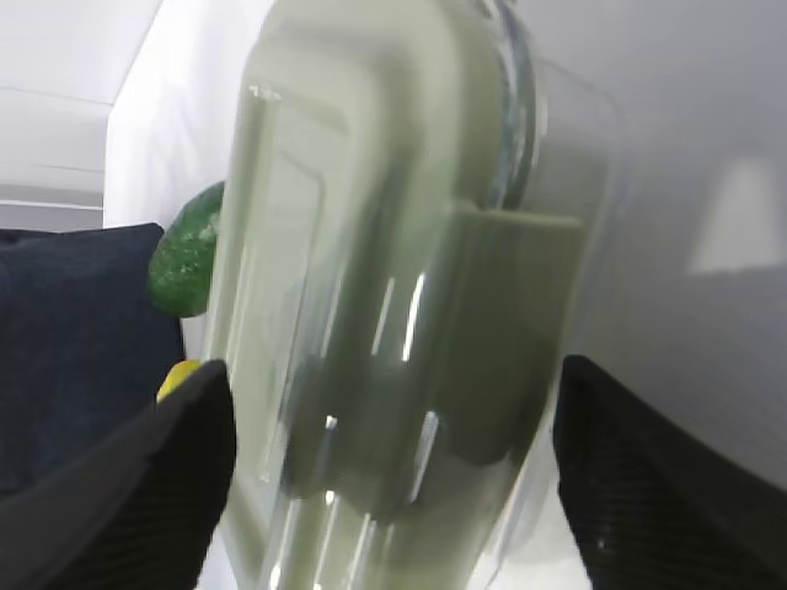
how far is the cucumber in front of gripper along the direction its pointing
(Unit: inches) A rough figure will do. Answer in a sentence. The forward distance from the fingertips along the tool axis to the cucumber is 8in.
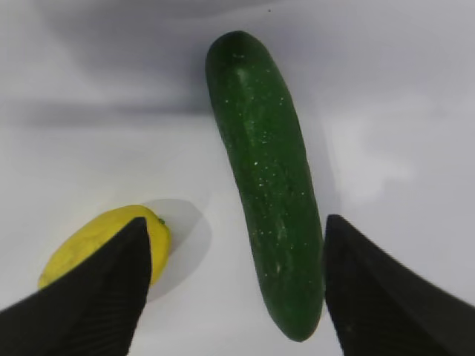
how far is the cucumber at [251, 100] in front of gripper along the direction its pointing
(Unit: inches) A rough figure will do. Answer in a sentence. The forward distance from the fingertips along the tool axis to the cucumber is 3in.
